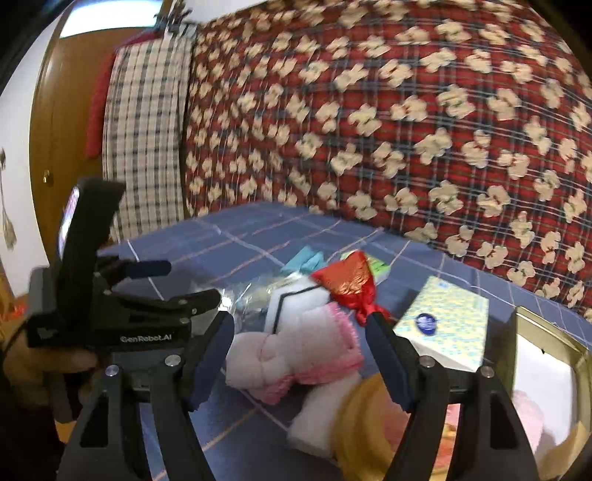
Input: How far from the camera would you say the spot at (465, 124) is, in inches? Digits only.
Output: 11.5
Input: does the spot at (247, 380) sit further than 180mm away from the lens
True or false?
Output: false
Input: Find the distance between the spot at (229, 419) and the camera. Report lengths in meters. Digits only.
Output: 0.139
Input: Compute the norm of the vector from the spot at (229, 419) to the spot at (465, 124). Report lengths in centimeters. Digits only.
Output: 55.3
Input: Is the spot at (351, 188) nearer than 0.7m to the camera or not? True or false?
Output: true
